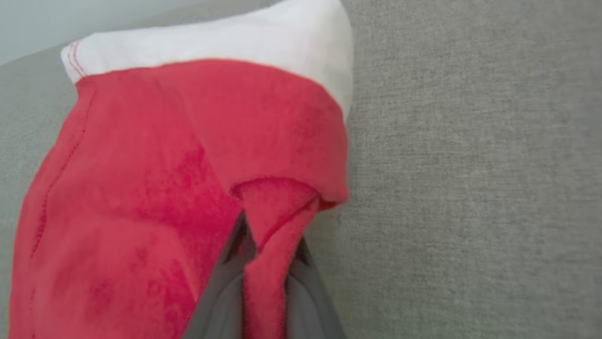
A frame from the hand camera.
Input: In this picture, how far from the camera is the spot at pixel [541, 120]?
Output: ~5.1 inches
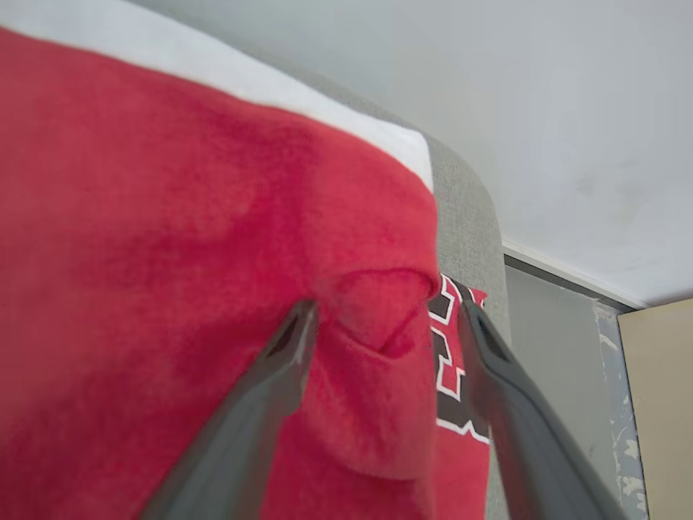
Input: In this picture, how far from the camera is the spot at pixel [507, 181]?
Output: ~19.2 inches
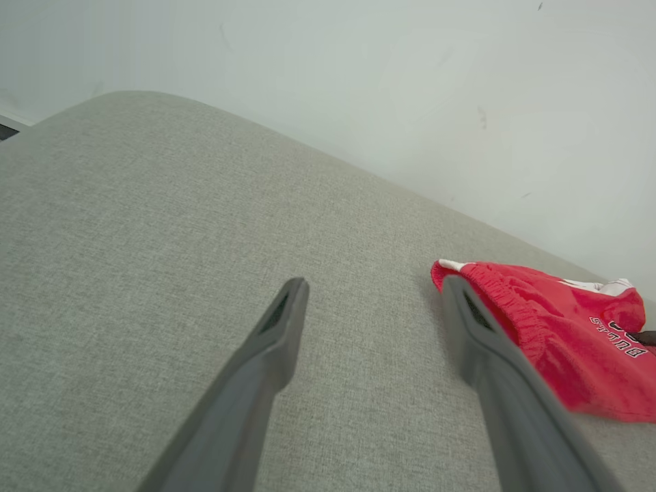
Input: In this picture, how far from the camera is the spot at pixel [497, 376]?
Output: ~2.6 inches
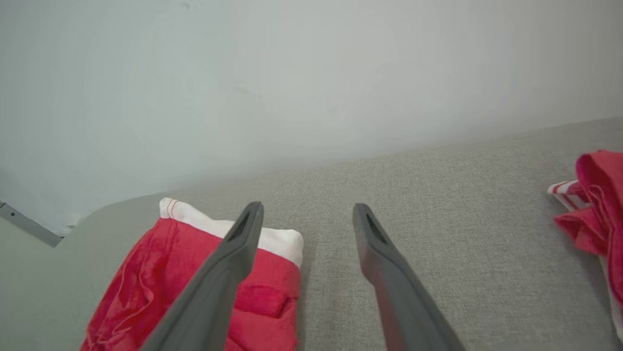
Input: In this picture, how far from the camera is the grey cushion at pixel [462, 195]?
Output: ~8.9 inches
